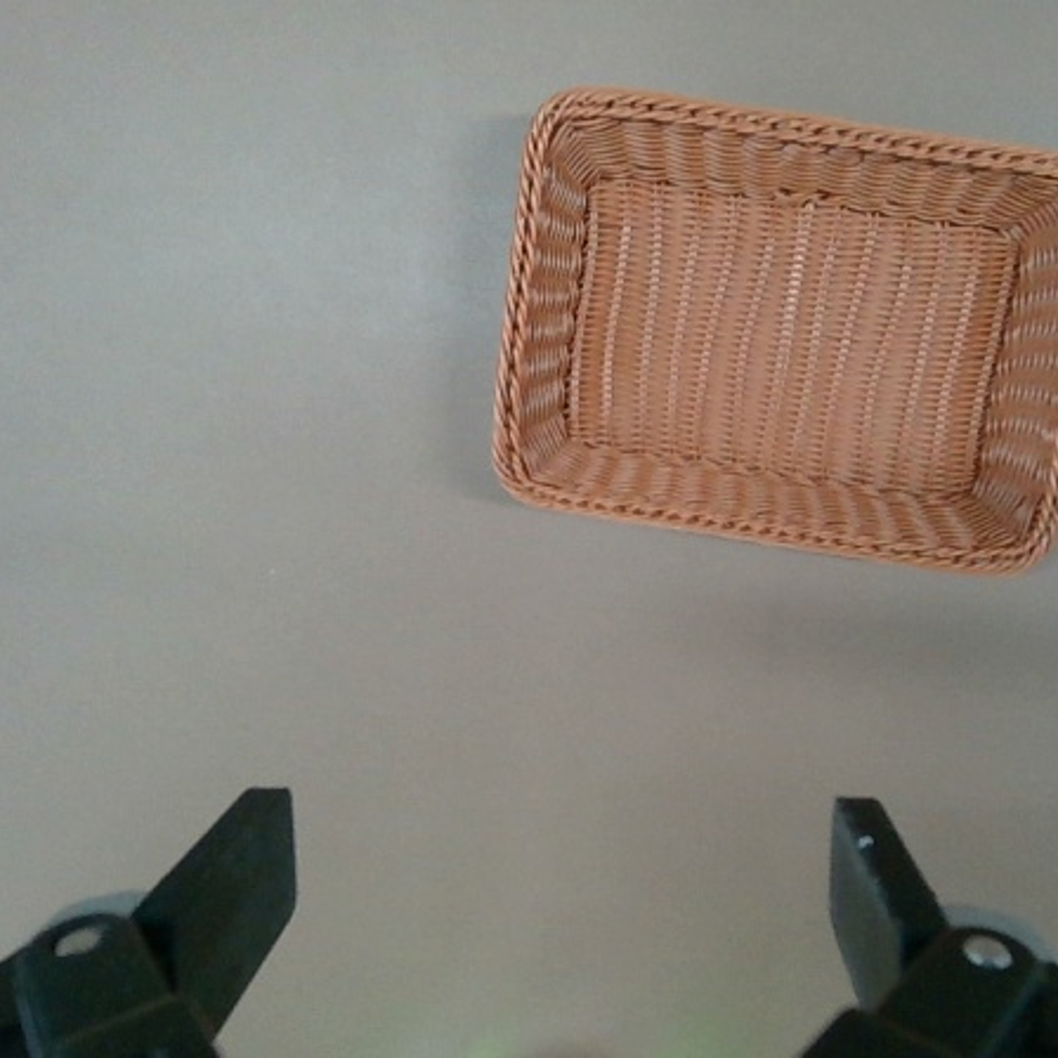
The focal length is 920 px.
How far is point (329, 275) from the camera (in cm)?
59.9
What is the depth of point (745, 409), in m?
0.600
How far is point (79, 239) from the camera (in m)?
0.602
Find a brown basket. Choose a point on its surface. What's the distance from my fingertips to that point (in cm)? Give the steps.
Where the fingertips would meet: pixel (563, 847), depth ≈ 16.4 cm
Brown basket: pixel (799, 331), depth ≈ 59.0 cm
Ahead = object depth - fingertip depth = 59.0 - 16.4 = 42.6 cm
Right of the fingertips ≈ 12.5 cm
Down from the fingertips ≈ -17.1 cm
Distance = sqrt(ahead^2 + right^2 + down^2) = sqrt(42.6^2 + 12.5^2 + (-17.1)^2) = 47.6 cm
